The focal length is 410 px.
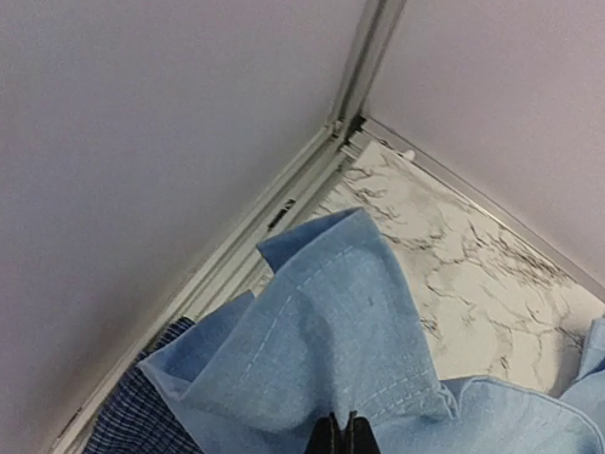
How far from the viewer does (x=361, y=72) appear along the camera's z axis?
0.436m

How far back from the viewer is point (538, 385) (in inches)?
14.17

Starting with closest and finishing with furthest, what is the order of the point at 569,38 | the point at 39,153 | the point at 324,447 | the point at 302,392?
1. the point at 324,447
2. the point at 302,392
3. the point at 39,153
4. the point at 569,38

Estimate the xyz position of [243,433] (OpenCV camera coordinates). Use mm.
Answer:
(-17, 57, 103)

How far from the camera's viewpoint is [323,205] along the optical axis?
1.374ft

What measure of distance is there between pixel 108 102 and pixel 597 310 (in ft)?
1.778

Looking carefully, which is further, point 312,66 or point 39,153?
point 312,66

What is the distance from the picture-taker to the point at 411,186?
1.471 feet

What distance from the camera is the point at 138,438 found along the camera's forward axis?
0.241 meters

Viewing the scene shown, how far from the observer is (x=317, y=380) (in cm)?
10.1

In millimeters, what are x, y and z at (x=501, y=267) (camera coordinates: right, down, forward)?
(221, 46, 418)

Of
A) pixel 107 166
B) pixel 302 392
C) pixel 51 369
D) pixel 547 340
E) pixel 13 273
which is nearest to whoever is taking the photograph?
pixel 302 392

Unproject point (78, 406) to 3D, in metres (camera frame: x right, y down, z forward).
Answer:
(-0.216, 0.168, 0.325)

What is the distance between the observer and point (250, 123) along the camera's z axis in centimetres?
32.4

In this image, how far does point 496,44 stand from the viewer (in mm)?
330

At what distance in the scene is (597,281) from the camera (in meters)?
0.441

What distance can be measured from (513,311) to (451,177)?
0.174 meters

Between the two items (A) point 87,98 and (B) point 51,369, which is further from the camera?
(B) point 51,369

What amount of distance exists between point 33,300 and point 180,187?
13.2 cm

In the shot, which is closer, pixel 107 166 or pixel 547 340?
pixel 107 166

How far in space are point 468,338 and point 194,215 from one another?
11.25 inches

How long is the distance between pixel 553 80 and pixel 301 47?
0.236m

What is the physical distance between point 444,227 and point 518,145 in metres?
0.124
